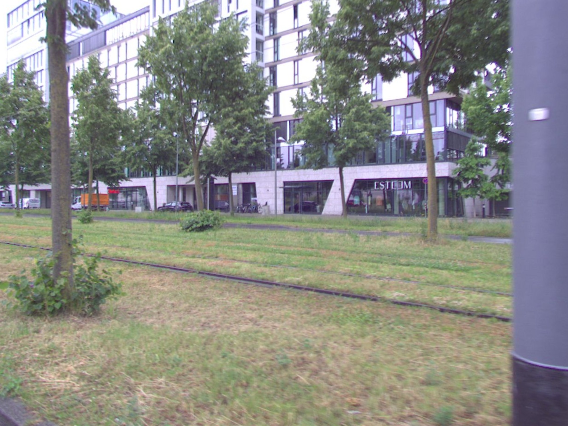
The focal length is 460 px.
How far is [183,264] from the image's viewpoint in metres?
10.2

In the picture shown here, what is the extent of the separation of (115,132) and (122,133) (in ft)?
5.52

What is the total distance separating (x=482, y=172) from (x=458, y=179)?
75.5 inches

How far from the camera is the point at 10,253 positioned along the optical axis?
13152 millimetres

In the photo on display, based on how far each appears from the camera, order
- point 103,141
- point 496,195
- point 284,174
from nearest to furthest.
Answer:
point 103,141
point 496,195
point 284,174

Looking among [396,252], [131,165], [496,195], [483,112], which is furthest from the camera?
[131,165]

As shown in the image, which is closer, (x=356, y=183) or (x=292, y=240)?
(x=292, y=240)

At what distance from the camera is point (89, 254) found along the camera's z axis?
40.1ft

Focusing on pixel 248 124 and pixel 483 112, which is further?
pixel 483 112

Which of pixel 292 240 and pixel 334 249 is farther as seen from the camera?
pixel 292 240

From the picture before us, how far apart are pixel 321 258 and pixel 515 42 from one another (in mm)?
9320

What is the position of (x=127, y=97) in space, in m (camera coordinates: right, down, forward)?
(-23.41, -16.71, 67.03)

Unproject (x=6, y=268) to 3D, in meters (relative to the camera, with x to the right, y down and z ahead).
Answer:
(-5.75, 1.13, 9.36)

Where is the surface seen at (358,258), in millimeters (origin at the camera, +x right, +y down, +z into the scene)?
(1819, 1070, 11457)

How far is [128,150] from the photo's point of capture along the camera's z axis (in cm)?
3910

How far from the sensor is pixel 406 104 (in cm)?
4050

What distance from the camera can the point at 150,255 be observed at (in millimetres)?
12333

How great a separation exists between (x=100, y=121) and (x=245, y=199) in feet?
99.9

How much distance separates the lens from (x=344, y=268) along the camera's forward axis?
9.66 metres

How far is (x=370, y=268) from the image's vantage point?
9.59 meters

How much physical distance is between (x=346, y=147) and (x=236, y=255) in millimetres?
19943

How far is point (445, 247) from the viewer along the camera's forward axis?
13.5 m

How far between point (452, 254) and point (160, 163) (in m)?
31.1
